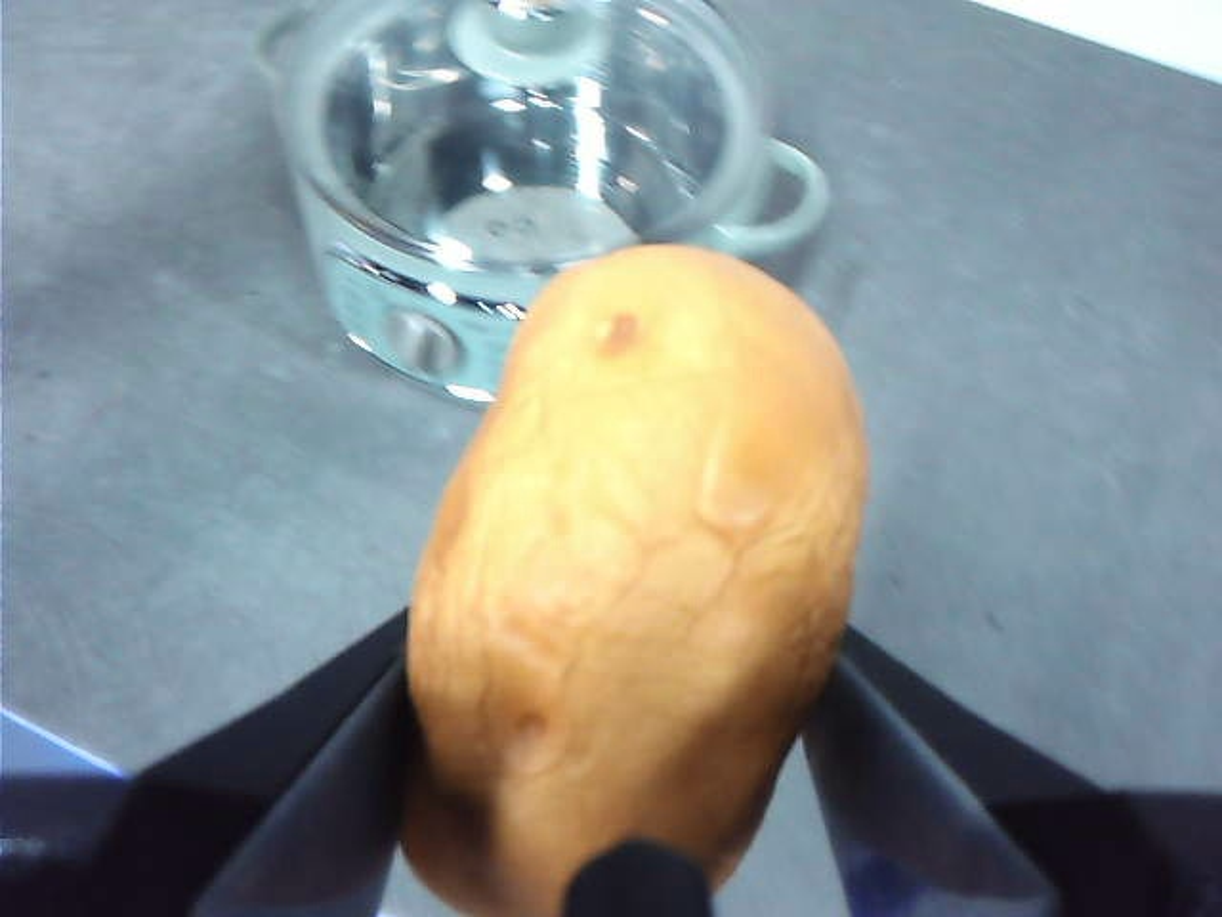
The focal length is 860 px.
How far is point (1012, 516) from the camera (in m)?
0.486
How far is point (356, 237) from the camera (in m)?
0.392
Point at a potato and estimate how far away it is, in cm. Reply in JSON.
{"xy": [640, 575], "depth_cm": 8.3}
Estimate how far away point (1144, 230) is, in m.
0.603
